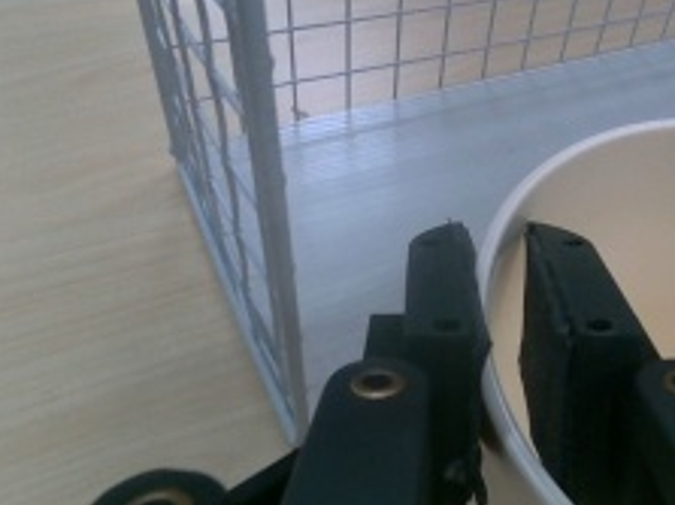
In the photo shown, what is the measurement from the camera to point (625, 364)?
0.241 feet

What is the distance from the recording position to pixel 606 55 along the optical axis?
1.145 ft

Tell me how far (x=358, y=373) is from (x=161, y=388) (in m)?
0.173

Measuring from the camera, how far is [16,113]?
0.340 meters

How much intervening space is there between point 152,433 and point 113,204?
11.4 centimetres

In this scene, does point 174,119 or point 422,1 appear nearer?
point 174,119

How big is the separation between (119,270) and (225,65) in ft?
0.500

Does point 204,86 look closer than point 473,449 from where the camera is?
No

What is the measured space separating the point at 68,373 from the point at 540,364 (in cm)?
19.1

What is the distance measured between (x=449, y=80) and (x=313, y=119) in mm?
91

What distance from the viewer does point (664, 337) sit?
0.585 ft

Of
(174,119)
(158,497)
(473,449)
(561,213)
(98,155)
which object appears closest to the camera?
(158,497)

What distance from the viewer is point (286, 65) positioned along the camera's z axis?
1.206ft

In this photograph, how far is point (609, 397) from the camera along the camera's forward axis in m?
0.075

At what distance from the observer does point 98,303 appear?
257 millimetres

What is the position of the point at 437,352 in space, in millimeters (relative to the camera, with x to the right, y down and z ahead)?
(12, 12, 78)

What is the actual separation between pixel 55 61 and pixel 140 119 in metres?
0.073

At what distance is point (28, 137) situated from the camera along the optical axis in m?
0.327

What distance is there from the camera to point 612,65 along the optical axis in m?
0.343

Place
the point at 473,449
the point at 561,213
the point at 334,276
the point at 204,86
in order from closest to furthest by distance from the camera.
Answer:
1. the point at 473,449
2. the point at 561,213
3. the point at 334,276
4. the point at 204,86

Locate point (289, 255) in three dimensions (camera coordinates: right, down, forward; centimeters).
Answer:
(-1.0, 0.1, 14.3)

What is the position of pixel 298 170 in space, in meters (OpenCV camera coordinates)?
(-0.016, -0.035, 0.284)

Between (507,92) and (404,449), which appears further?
(507,92)
